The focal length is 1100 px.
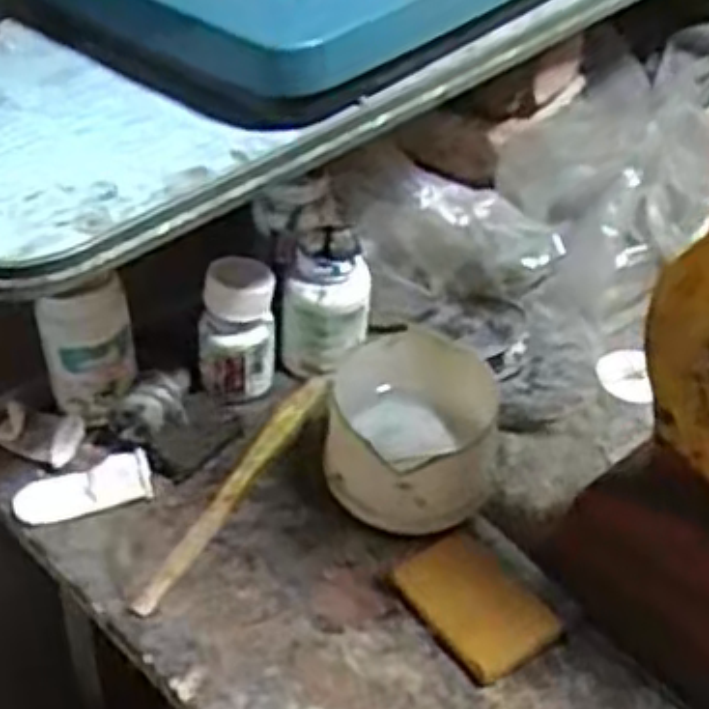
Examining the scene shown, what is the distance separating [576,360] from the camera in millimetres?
671

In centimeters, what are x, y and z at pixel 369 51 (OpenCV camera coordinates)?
(0.7, -14.0, 50.9)

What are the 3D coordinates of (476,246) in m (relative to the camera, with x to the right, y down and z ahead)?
(0.070, -0.063, 0.654)

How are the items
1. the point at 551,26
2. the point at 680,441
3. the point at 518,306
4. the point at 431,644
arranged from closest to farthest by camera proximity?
the point at 680,441, the point at 431,644, the point at 551,26, the point at 518,306

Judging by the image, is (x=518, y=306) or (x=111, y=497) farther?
(x=518, y=306)

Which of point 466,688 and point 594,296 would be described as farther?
point 594,296

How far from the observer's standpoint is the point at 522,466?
0.622 meters

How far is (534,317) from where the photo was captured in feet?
2.256

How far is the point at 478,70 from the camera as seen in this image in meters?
0.582

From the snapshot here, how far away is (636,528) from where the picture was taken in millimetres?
519

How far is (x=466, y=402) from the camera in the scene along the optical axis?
617 millimetres

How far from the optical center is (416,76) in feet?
1.790

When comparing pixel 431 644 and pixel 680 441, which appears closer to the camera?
pixel 680 441

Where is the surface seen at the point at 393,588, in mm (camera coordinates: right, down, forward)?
(18, 114, 549)

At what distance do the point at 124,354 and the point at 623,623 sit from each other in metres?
0.289

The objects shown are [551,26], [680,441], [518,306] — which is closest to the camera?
[680,441]

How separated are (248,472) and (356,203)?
0.599 feet

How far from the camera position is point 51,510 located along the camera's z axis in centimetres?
57.5

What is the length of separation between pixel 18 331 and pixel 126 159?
14.3 centimetres

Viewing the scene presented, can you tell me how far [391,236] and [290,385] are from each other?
106mm

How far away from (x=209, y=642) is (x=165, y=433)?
128 millimetres

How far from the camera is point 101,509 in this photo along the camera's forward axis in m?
0.578
